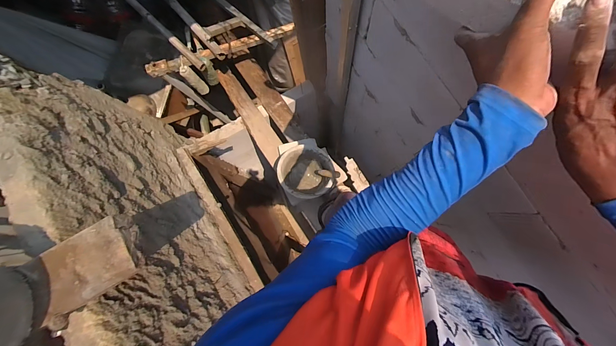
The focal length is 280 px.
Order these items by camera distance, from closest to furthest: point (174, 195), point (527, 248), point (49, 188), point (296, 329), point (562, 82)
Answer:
point (296, 329)
point (562, 82)
point (49, 188)
point (527, 248)
point (174, 195)

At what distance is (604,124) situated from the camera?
25.3 cm

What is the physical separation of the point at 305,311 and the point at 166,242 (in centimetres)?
83.0

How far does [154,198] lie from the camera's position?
935 mm

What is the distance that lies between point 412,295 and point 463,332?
0.07m

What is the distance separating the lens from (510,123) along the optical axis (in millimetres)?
263

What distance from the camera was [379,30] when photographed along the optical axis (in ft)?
2.44

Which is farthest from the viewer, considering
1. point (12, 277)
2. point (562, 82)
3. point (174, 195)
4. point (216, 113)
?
point (216, 113)

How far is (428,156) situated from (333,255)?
151mm

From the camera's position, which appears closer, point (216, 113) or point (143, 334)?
point (143, 334)

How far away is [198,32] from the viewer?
4.645 ft

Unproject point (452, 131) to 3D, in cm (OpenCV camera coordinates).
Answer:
(15.0, -4.3, 28.9)

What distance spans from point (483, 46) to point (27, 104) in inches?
37.01

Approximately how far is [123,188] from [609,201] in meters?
0.98

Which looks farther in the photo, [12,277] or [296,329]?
[12,277]

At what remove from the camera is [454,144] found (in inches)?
11.37

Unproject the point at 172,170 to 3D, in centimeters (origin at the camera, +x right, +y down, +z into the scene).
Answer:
(-55.8, -1.1, 115.3)

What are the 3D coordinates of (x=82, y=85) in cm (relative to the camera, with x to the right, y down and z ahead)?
(-73.3, -28.3, 90.6)

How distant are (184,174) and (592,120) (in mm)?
1244

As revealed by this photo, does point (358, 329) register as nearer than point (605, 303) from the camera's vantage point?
Yes

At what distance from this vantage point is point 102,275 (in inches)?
19.44

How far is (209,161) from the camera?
4.823 feet

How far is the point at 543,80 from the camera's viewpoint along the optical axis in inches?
9.82
